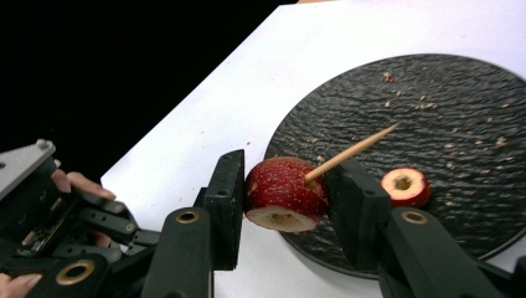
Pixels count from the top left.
For my lab report, what is the width of the cored red fruit located at 287,193?
Approx. 2.7 cm
From where this photo was taken, how far away is the cored red fruit located at 287,193?
Approx. 8.8 cm
How far would I have to move to get from the cored red fruit located at 287,193 to the black plate located at 434,112 in a straight line?
Approx. 18.8 cm
